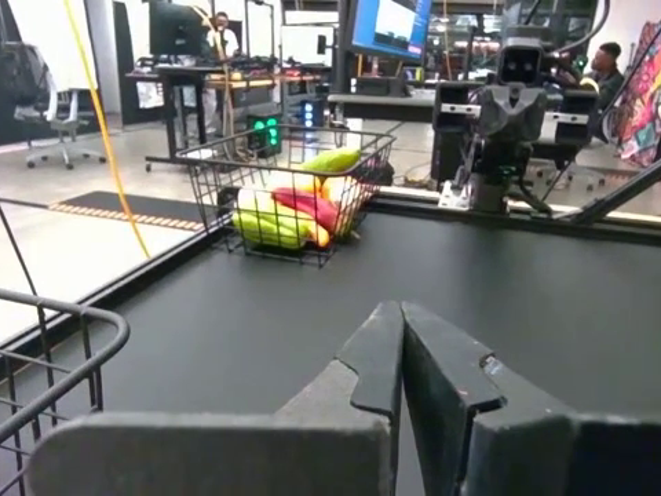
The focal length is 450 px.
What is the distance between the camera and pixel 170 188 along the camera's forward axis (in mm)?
3959

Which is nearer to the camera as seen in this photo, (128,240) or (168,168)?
(128,240)

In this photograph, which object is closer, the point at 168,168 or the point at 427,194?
the point at 427,194

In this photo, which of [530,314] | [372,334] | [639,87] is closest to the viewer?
[372,334]

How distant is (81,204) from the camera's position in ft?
11.491

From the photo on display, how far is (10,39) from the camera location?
14.209 ft

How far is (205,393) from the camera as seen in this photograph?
1.116 feet

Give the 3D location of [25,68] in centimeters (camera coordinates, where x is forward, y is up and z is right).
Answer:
(439.4, 169.8, -287.2)

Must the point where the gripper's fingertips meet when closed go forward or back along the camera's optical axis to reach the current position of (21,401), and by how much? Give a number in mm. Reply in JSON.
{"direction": "forward", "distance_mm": 224}

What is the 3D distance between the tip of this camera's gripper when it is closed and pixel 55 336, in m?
0.384

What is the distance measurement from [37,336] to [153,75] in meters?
4.426

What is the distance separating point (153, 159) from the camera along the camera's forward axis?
4661mm

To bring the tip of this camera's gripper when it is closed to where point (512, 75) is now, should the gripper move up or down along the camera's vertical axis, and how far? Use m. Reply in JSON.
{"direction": "up", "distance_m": 0.230}

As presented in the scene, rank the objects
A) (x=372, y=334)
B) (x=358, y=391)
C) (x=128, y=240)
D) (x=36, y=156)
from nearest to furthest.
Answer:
1. (x=358, y=391)
2. (x=372, y=334)
3. (x=128, y=240)
4. (x=36, y=156)

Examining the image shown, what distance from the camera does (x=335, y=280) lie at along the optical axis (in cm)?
51.8

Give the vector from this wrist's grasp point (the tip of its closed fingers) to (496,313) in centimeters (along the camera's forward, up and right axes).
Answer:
(34.5, -4.8, 15.6)

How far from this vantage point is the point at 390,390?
2.54 inches

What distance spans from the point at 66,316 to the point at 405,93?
117.2 centimetres

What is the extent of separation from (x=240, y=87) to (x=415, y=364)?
5242 mm

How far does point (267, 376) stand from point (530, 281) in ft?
1.105

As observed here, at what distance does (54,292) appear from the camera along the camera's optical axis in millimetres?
2233

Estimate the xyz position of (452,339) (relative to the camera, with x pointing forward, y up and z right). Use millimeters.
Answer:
(80, -17, 22)

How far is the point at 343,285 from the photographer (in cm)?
50.7

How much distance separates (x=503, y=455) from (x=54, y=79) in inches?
214.14

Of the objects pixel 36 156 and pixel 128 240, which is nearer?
pixel 128 240

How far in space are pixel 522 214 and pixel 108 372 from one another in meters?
0.620

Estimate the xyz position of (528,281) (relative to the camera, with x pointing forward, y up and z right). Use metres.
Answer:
(0.519, -0.040, 0.237)
